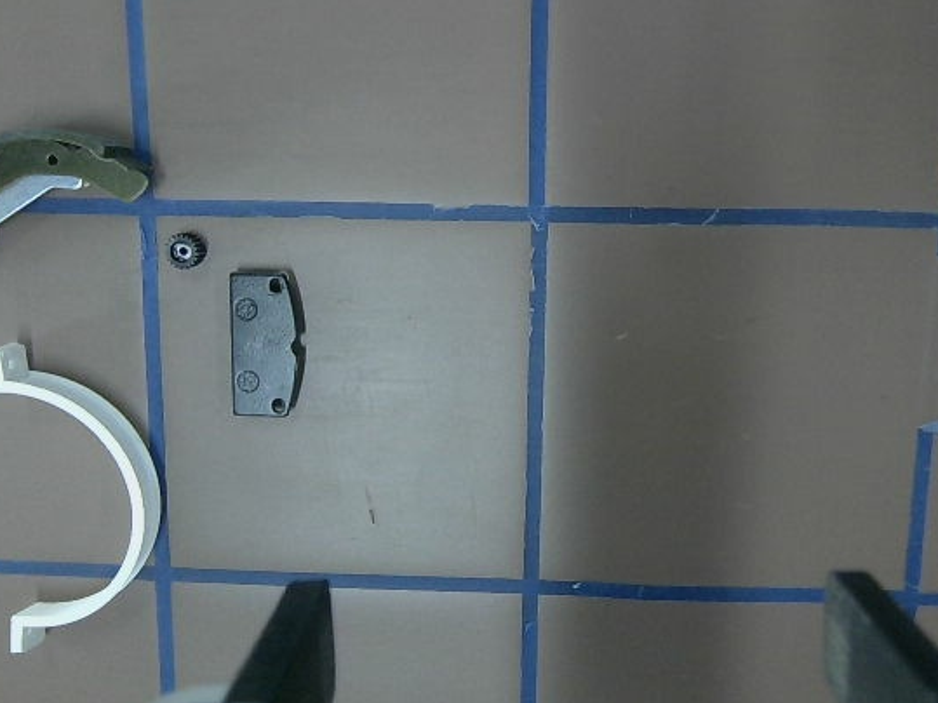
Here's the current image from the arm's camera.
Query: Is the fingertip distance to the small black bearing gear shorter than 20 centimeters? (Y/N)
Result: N
